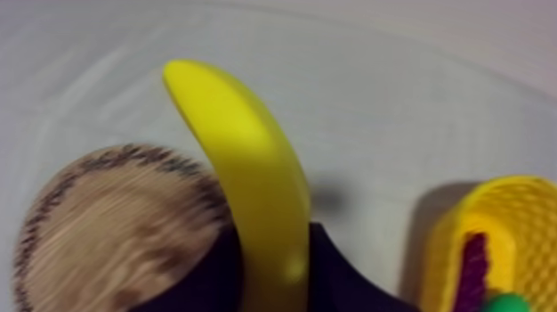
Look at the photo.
Tell me whether the spot at [200, 251] is closer to the camera than the spot at [463, 80]. Write 1 for yes and 0 for no.
1
Which is nearer to the camera, would you say: the yellow basket at [520, 189] or the spot at [20, 181]?
The yellow basket at [520, 189].
If I'm looking through this camera, how far away is the spot at [8, 213]?
Approx. 0.334 metres.
Measure the straight-line distance from the spot at [20, 181] to the yellow basket at [520, 189].
Approx. 0.560 metres.
Please tell me the depth of the spot at [96, 111] as seen from the camera.
Approx. 0.377 metres.
How far does the camera sit from the spot at [390, 283]?
Approx. 0.319 metres.
Quick one: depth of the spot at [472, 38]?
Approx. 0.366 metres.
